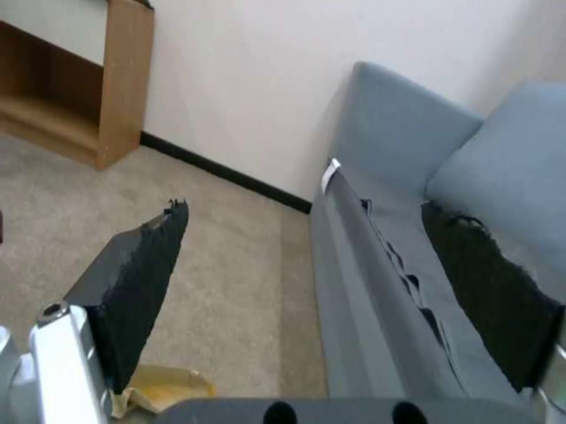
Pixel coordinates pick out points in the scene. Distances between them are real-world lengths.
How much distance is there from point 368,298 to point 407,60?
0.95 meters

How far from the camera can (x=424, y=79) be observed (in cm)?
122.7

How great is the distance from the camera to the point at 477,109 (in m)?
1.27

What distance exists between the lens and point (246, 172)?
1.34 meters

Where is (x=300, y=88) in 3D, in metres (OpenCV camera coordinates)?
(0.075, -0.401, 1.237)

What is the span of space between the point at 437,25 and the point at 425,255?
93.3 cm

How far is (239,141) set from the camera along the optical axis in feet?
4.26

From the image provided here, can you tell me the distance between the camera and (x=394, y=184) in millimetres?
1114

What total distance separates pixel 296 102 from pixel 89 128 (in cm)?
80.9

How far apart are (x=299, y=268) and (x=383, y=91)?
0.61 meters

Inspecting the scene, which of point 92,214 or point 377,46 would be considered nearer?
point 92,214

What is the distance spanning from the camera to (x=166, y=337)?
0.62m

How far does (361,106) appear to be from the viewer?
112.2 centimetres

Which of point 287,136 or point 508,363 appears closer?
point 508,363

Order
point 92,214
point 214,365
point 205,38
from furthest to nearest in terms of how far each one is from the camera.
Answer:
point 205,38, point 92,214, point 214,365

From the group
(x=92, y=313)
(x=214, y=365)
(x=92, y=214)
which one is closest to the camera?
(x=92, y=313)

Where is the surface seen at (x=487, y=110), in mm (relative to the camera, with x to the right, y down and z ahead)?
(904, -341, 1267)

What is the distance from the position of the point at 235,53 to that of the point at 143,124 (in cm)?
47.6

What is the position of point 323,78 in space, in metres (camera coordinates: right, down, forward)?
(0.172, -0.432, 1.225)

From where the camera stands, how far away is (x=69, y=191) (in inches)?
33.98

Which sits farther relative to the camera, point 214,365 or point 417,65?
point 417,65

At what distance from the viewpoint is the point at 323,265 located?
2.805 feet

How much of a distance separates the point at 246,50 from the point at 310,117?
13.51 inches
